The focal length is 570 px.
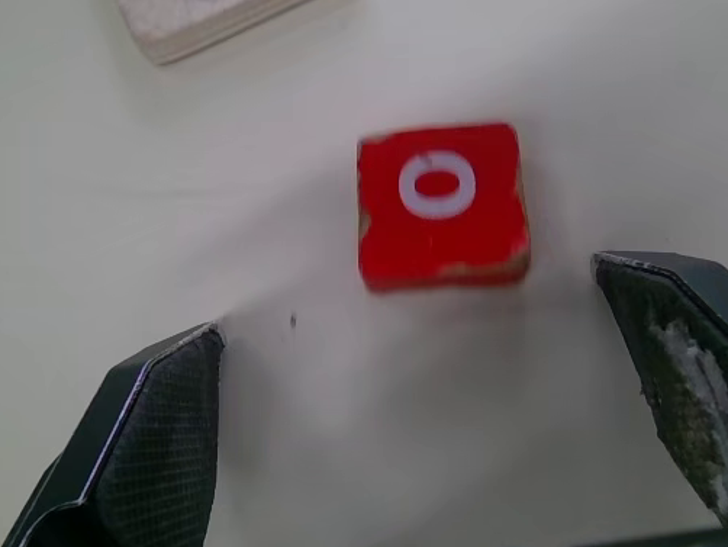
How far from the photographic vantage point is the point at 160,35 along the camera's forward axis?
0.122 metres

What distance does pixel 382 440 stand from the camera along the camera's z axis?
101 millimetres

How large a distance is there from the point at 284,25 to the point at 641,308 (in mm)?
96

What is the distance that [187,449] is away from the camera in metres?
0.082

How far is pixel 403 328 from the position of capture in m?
0.108

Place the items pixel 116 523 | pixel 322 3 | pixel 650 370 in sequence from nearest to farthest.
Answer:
pixel 116 523
pixel 650 370
pixel 322 3

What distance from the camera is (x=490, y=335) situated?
106mm

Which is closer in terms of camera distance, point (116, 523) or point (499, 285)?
point (116, 523)

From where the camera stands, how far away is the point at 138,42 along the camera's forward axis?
12.7 centimetres

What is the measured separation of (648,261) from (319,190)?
0.205ft

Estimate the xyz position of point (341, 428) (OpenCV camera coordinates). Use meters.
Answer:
(-0.004, 0.028, 0.102)

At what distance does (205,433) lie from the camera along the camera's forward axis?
0.293 ft

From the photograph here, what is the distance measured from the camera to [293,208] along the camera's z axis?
0.382 feet

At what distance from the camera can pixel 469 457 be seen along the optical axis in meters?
0.099

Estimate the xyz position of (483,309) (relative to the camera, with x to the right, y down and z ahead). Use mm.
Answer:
(22, 7, 108)

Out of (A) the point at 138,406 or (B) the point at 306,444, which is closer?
(A) the point at 138,406

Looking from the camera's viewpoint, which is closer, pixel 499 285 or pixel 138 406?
pixel 138 406

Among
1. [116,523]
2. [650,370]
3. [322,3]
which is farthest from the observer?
[322,3]

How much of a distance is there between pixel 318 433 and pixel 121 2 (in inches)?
3.99

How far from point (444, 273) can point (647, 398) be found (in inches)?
1.48

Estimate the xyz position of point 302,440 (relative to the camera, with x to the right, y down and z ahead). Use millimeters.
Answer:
(-11, 30, 102)

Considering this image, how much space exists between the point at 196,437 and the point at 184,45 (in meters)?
0.086

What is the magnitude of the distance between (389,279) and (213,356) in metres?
0.033
